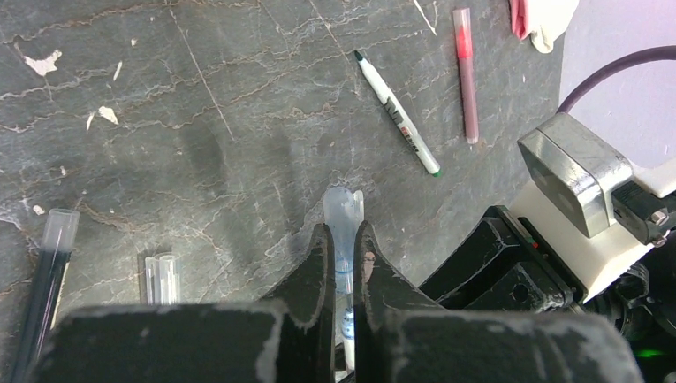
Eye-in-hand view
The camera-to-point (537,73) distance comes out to eighteen inches.
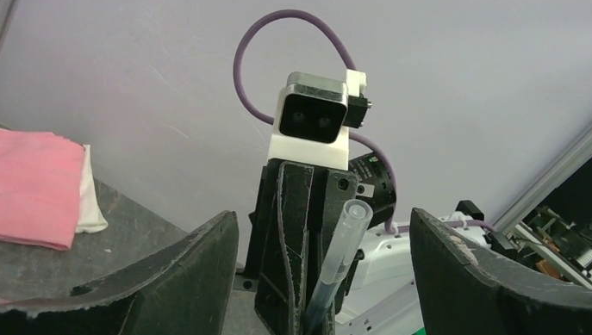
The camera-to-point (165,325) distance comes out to three inches.
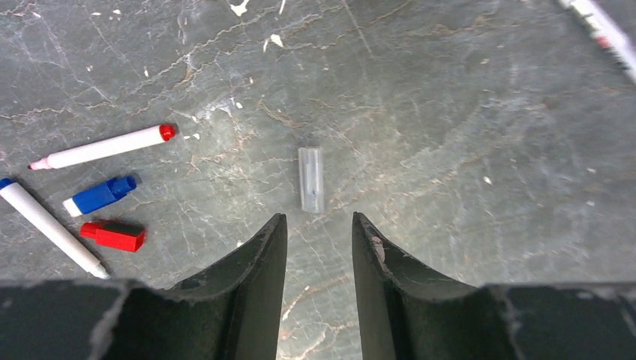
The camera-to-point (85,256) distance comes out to eight inches.
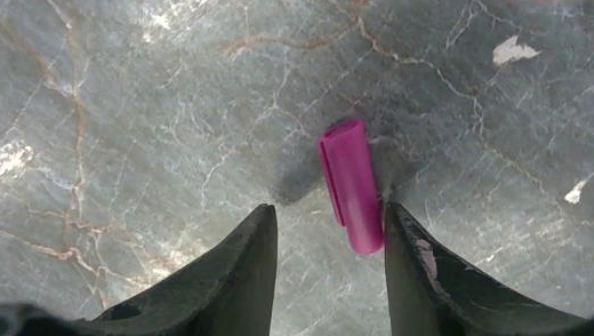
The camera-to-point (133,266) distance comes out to seven inches.
